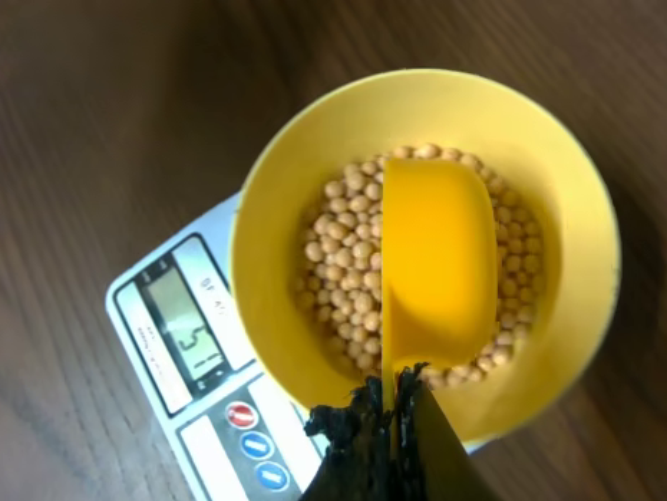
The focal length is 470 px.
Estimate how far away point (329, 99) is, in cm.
15.7
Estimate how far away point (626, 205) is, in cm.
22.2
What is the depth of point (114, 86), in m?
0.270
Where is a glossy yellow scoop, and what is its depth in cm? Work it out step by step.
Pixel: (435, 259)
Opposite edges: (440, 161), (440, 368)
Apparent span = 368 − 161 = 207 px
Physical span ≈ 5.5 cm
Distance = focal length × physical span / apparent span = 470 × 5.5 / 207 = 12.5 cm
